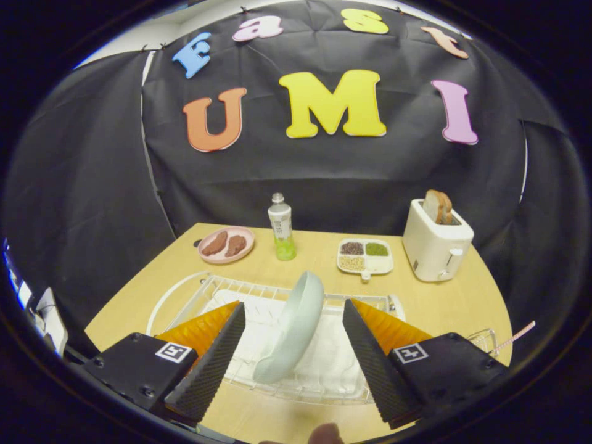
[INFO] the spot at x=409, y=220 camera depth: 55.1 cm
[INFO] the spot at x=330, y=216 depth (from camera): 78.1 cm
[INFO] toaster (x, y): x=436, y=246
